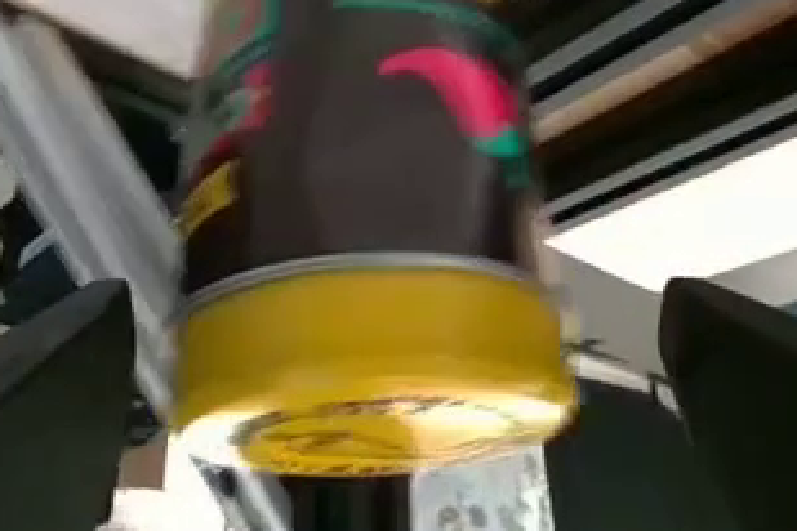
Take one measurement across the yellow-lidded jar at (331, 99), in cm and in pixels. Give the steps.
True span ≈ 4.3 cm
Opposite edges: (194, 99), (524, 99)
Span in the image = 524 − 194 = 330 px
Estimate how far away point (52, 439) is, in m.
0.082
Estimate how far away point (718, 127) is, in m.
0.210
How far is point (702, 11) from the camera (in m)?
0.173
